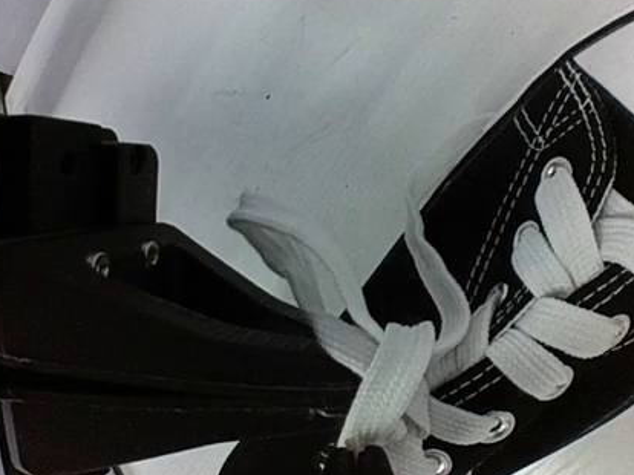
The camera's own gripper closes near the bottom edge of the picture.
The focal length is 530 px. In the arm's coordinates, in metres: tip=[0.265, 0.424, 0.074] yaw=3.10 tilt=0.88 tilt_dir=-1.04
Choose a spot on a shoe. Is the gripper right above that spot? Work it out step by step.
Shoe: at (596, 247)
Spot straight below the gripper: (422, 440)
Error right in the image ≈ 0.040 m
Error up in the image ≈ 0.042 m
Image right, in the arm's axes = (cos(yaw), sin(yaw)) = (cos(3.10), sin(3.10)) = (-0.999, 0.042)
Image up, in the arm's axes = (-sin(yaw), cos(yaw)) = (-0.042, -0.999)
Move = error right × image right + error up × image up = 0.040 × (-0.999, 0.042) + 0.042 × (-0.042, -0.999) = (-0.042, -0.040) m
Target = tip + move = (0.265, 0.424) + (-0.042, -0.040) = (0.223, 0.384) m
Distance to move = √((-0.042)² + (-0.040)²) = 0.058 m
Lined up (within 0.02 m)? 0.058 ≥ 0.02, so no
